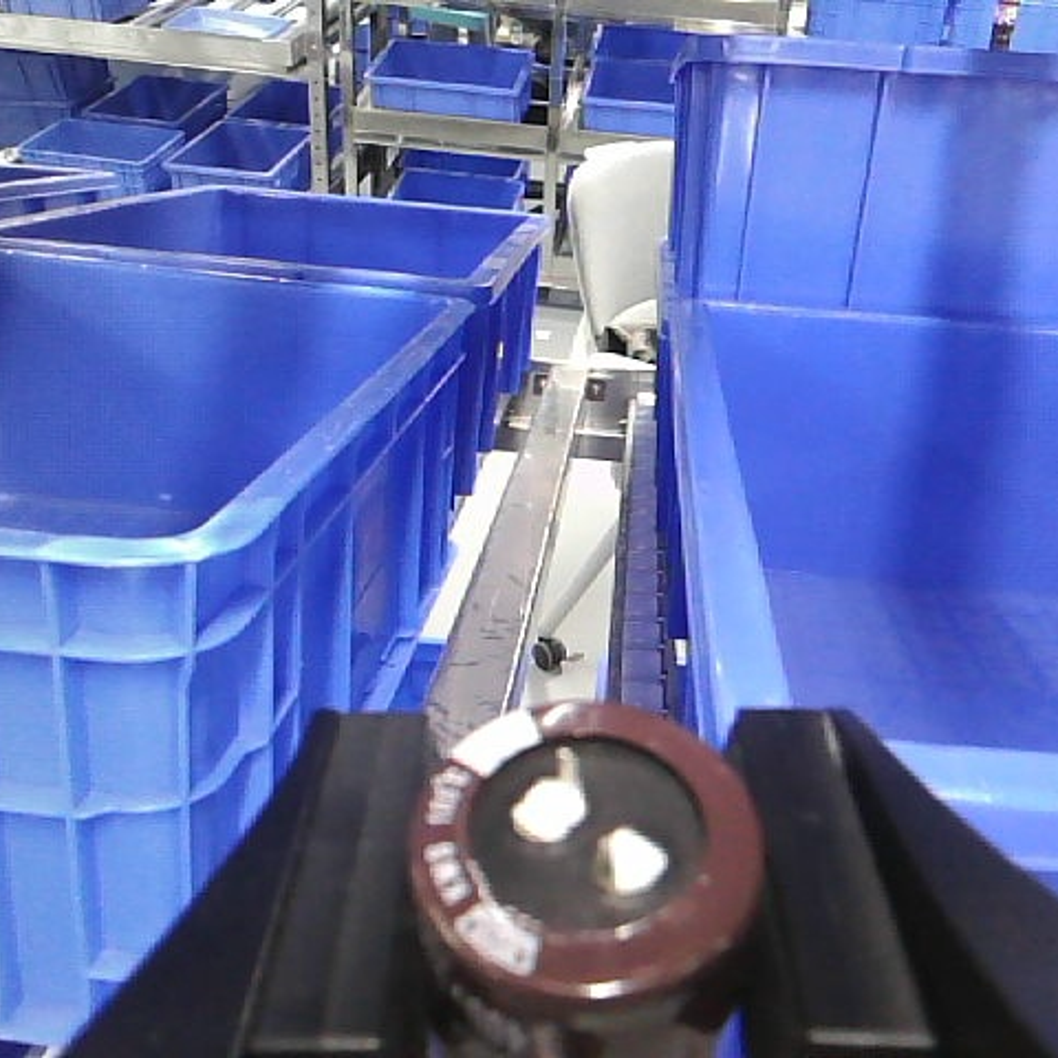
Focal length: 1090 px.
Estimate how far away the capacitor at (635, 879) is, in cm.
8.4
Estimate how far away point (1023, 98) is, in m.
0.59
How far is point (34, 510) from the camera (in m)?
0.68
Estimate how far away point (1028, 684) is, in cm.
57.0
